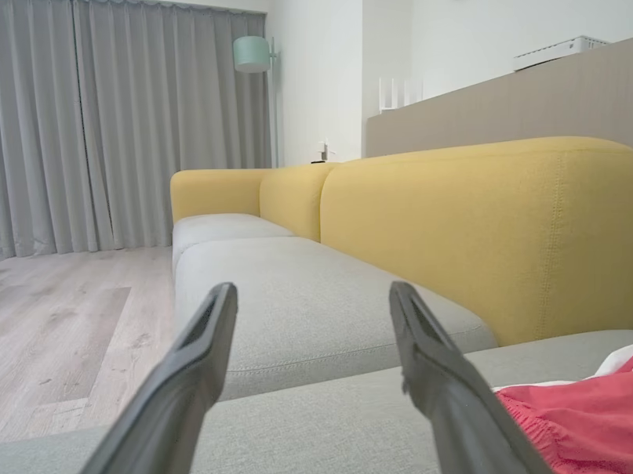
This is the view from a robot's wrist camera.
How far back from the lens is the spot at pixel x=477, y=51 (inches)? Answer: Around 61.7 inches.
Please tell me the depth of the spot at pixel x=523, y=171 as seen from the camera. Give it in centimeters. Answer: That's 72.9 centimeters.
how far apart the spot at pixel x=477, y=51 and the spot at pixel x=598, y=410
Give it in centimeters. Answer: Best guess: 160.3 centimeters.
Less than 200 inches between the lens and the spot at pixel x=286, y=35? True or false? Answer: True.
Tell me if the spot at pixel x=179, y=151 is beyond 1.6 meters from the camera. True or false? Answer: True.
